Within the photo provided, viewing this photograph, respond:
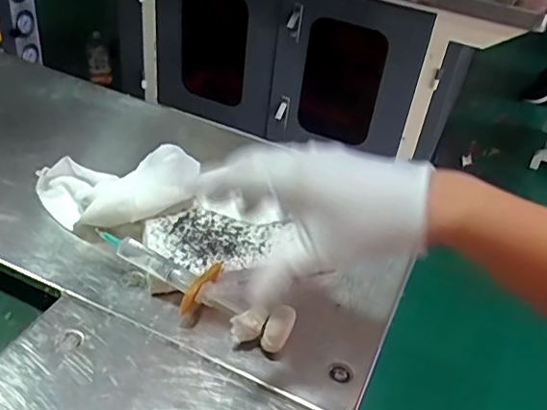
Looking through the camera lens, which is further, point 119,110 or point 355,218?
point 119,110

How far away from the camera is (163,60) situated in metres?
1.846

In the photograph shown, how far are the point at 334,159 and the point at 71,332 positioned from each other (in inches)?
9.06

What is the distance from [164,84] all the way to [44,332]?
1594mm

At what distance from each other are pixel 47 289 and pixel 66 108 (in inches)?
11.74

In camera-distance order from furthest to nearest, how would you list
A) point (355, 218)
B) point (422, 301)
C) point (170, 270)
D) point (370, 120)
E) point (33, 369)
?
1. point (370, 120)
2. point (422, 301)
3. point (170, 270)
4. point (33, 369)
5. point (355, 218)

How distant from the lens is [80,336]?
40.6cm

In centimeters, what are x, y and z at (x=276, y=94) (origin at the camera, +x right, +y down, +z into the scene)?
(1.0, -34.3, 174.4)

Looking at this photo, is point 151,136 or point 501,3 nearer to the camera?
point 151,136

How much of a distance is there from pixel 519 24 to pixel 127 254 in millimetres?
1306

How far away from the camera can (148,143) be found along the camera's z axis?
1.959ft

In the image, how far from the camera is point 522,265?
0.341 m

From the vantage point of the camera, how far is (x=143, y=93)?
1.969 metres

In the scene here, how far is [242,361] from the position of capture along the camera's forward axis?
16.00 inches

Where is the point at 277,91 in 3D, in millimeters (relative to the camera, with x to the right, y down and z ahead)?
(13, -350, 1736)

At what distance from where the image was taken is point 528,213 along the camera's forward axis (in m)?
0.345

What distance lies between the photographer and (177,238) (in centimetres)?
47.7

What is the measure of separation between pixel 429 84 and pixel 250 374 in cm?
139.7

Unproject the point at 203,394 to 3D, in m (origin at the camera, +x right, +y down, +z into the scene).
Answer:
(-0.048, 0.129, 0.382)

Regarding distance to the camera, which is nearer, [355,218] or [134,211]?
[355,218]

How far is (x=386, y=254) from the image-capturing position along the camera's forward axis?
33.3 centimetres

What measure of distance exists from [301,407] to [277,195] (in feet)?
0.507

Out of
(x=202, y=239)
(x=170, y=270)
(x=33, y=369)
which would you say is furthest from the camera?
(x=202, y=239)
